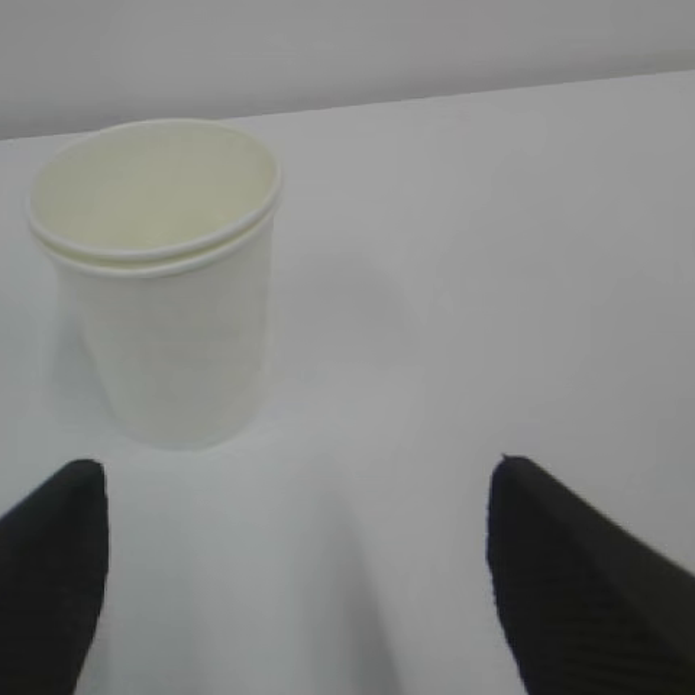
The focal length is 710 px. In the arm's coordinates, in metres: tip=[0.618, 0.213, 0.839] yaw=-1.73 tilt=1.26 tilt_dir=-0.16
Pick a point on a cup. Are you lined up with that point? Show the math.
Cup: pixel (162, 275)
Spot straight below the gripper: below the picture
Offset right in the picture ≈ -0.033 m
Offset up in the picture ≈ 0.075 m
Picture right, in the arm's axes = (cos(yaw), sin(yaw)) = (cos(-1.73), sin(-1.73)) = (-0.159, -0.987)
Picture up, in the arm's axes = (-sin(yaw), cos(yaw)) = (0.987, -0.159)
Move = offset right * picture right + offset up * picture up = -0.033 * (-0.159, -0.987) + 0.075 * (0.987, -0.159) = (0.079, 0.021) m
Target = tip + move = (0.618, 0.213) + (0.079, 0.021) = (0.697, 0.234) m
Distance to move = sqrt(0.079^2 + 0.021^2) = 0.082 m
Lined up (within 0.02 m)? 0.082 >= 0.02, so no
